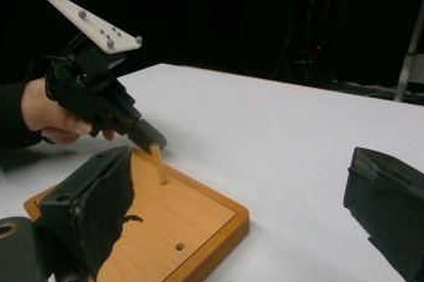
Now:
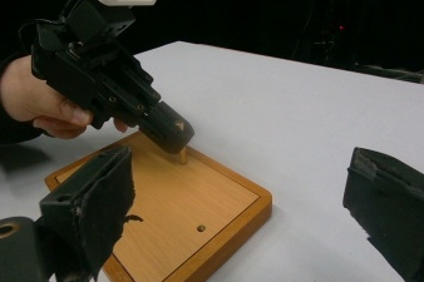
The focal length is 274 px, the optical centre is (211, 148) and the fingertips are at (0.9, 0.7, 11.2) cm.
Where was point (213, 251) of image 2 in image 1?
[192, 268]
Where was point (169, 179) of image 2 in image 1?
[149, 199]
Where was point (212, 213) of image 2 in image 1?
[191, 231]
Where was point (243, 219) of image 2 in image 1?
[221, 236]
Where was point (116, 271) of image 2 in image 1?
out of view
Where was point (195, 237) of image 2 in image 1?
[173, 255]
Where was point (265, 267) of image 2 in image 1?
out of view
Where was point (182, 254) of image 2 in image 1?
[161, 273]
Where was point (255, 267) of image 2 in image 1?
out of view
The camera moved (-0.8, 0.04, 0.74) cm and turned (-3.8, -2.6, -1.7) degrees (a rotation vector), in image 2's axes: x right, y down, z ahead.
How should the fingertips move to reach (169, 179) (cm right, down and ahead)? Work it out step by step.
In image 1: (149, 199)
Lens distortion: small
Corrected for the turn = (149, 199) rotated by (3.8, 2.6, 1.7) degrees = (161, 178)
Parallax in x = 161 - 169 = -8 px, too small to triangulate
Estimated depth ~ 23.1 cm
Right of the camera = (x - centre x) * depth / focal length = (169 - 211) * 23.1 / 274 = -3.5 cm
Down from the camera = (y - centre y) * depth / focal length = (179 - 148) * 23.1 / 274 = 2.6 cm
Offset = (right, down, depth) - fingertips = (-3.5, 2.6, 23.1) - (0.9, 0.7, 11.2) = (-4.4, 1.9, 11.9) cm
Between the fingers? no
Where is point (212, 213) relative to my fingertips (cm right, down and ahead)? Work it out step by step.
In image 1: (191, 231)
Lens distortion: small, but the shift is too small to rely on once the turn is undone
Estimated depth ~ 19.5 cm
Right of the camera = (x - centre x) * depth / focal length = (212 - 211) * 19.5 / 274 = 0.1 cm
Down from the camera = (y - centre y) * depth / focal length = (213 - 148) * 19.5 / 274 = 4.6 cm
Offset = (right, down, depth) - fingertips = (0.1, 4.6, 19.5) - (0.9, 0.7, 11.2) = (-0.8, 3.9, 8.3) cm
Between the fingers? no
